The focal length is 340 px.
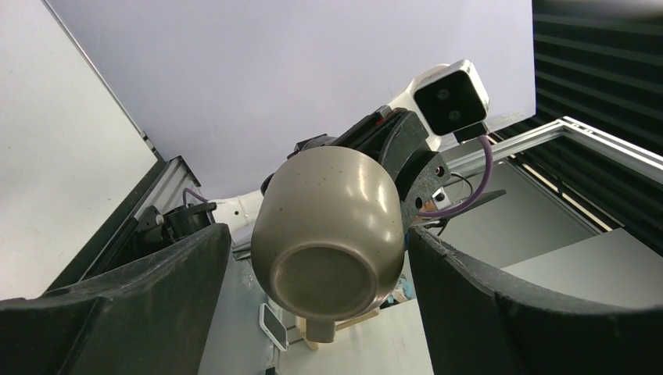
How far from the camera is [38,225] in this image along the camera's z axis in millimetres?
422

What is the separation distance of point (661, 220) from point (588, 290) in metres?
0.720

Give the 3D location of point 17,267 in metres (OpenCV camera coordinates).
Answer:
(-0.355, 0.086, 0.380)

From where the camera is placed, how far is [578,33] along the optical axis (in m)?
2.340

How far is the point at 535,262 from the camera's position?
2.773 metres

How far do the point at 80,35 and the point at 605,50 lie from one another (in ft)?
9.264

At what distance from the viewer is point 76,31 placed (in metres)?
0.656

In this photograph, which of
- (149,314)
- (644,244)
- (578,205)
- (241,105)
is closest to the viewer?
(149,314)

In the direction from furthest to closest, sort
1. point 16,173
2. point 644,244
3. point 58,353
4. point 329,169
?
1. point 644,244
2. point 16,173
3. point 329,169
4. point 58,353

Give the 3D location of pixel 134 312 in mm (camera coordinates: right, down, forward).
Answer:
(-45, 28, 77)

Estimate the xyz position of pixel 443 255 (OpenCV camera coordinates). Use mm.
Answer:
(35, 19, 102)

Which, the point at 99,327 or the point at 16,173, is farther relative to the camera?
the point at 16,173

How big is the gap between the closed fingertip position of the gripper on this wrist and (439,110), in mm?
155

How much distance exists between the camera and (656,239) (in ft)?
8.245

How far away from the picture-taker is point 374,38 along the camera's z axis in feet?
2.490

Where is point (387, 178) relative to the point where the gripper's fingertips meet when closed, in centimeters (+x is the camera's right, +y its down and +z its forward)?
(3.1, -2.3, 0.2)

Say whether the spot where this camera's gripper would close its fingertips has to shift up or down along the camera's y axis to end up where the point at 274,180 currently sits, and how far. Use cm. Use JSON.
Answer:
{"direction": "up", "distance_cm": 2.2}

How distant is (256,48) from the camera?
28.44 inches

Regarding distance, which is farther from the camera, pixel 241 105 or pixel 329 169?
pixel 241 105

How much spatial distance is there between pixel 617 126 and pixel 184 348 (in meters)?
3.024

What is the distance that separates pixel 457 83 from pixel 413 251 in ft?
0.505

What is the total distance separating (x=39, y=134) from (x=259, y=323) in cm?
65.0

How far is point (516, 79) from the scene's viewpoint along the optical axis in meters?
0.879

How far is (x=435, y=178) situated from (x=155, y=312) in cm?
19.9

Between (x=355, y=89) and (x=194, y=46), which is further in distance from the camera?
(x=355, y=89)

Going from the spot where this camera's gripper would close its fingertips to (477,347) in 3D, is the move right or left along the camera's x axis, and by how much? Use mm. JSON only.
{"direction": "right", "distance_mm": 39}

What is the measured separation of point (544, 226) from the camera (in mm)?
3079
